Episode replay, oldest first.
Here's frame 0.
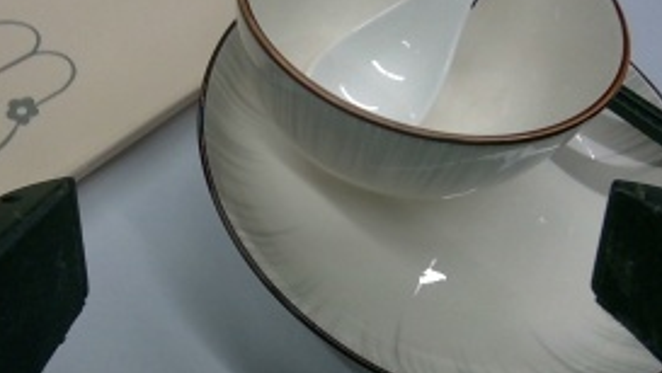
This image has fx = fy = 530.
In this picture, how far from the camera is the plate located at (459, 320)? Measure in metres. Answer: 0.165 m
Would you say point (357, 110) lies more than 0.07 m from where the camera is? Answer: Yep
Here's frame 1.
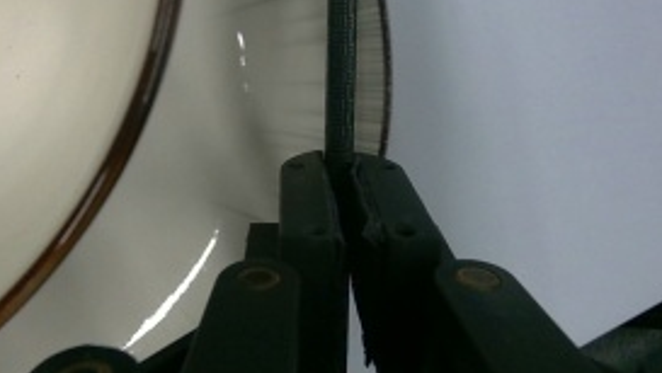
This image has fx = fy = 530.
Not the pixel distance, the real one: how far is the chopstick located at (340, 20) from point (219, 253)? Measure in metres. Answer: 0.065 m
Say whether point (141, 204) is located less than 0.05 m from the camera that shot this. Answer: Nope
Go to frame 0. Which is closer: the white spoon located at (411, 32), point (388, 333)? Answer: Point (388, 333)
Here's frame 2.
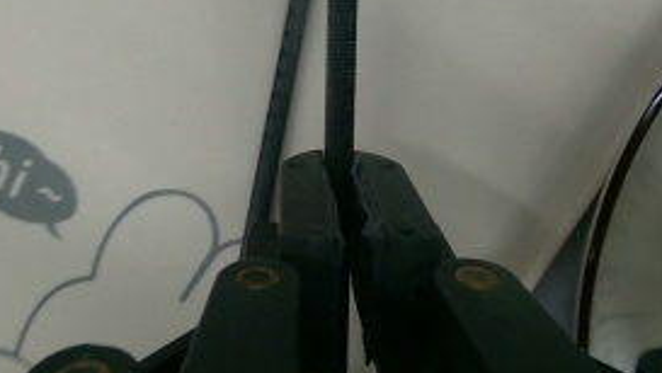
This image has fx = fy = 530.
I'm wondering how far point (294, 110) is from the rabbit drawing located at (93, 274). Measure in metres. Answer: 0.064 m
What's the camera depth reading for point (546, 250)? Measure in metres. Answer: 0.128 m
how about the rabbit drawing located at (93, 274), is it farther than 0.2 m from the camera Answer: Nope
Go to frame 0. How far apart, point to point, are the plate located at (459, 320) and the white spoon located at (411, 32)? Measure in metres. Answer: 0.098 m
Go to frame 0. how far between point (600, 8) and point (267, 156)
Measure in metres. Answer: 0.115 m
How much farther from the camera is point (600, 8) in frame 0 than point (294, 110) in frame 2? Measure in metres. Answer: 0.040 m
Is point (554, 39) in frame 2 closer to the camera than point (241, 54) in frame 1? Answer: Nope
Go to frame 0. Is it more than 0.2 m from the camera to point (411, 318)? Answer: Nope
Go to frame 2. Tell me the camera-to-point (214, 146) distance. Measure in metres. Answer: 0.127 m
